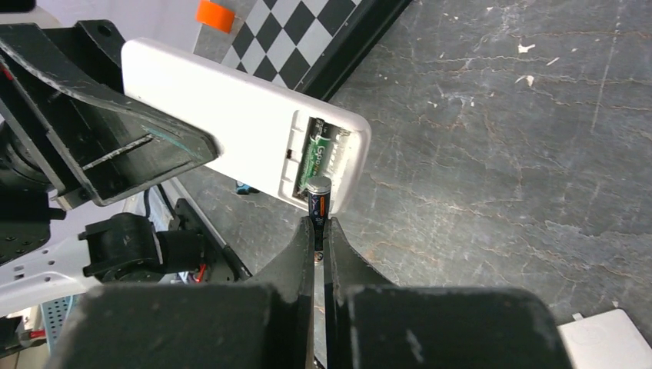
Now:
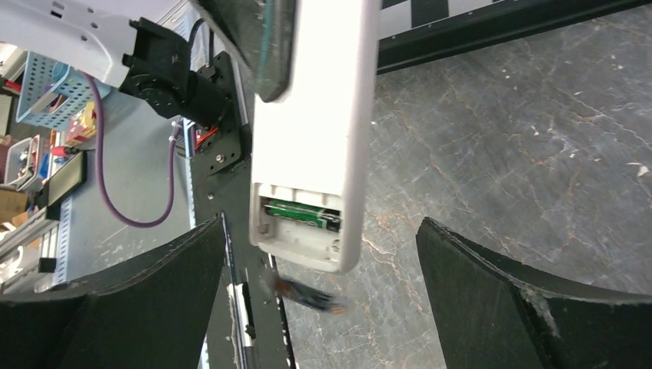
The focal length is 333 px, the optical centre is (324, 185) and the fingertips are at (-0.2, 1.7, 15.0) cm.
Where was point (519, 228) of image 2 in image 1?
[476, 190]
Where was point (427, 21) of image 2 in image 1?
[298, 81]
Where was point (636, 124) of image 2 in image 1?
[498, 50]
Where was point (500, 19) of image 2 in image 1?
[349, 42]
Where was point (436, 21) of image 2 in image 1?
[303, 76]
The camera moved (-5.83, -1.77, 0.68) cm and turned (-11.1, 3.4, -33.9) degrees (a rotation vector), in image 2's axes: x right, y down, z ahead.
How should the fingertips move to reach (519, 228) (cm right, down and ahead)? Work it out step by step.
Match in image 1: (476, 190)
Lens distortion: small
Corrected for the turn = (476, 190) rotated by (11.1, -3.4, 33.9) degrees = (443, 206)
Shift in x = 443 - 519 = -76 px
Pixels from centre = 443 - 324 = 119 px
Depth = (focal length * move right - pixels from centre * move ahead) / shift = (333 * (-5.83) - 119 * 0.68) / (-76) = (-1941.39 - 80.92) / (-76) = -2022.31 / (-76) = 26.6 cm
Right of the camera = (x - centre x) * depth / focal length = (519 - 324) * 26.6 / 333 = 15.6 cm
Down from the camera = (y - centre y) * depth / focal length = (228 - 185) * 26.6 / 333 = 3.4 cm
Offset = (right, down, depth) - fingertips = (15.6, 3.4, 26.6) - (-0.2, 1.7, 15.0) = (15.8, 1.7, 11.6) cm
Between the fingers? no
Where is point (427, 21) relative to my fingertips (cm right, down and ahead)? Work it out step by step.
Match in image 1: (298, 81)
Lens distortion: small
Corrected for the turn = (298, 81) rotated by (11.1, -3.4, 33.9) degrees = (364, 6)
Shift in x = 364 - 427 = -63 px
Pixels from centre = 364 - 324 = 40 px
Depth = (focal length * move right - pixels from centre * move ahead) / shift = (333 * (-5.83) - 40 * 0.68) / (-63) = (-1941.39 - 27.2) / (-63) = -1968.59 / (-63) = 31.2 cm
Right of the camera = (x - centre x) * depth / focal length = (427 - 324) * 31.2 / 333 = 9.7 cm
Down from the camera = (y - centre y) * depth / focal length = (21 - 185) * 31.2 / 333 = -15.4 cm
Offset = (right, down, depth) - fingertips = (9.7, -15.4, 31.2) - (-0.2, 1.7, 15.0) = (9.9, -17.1, 16.2) cm
Between the fingers? no
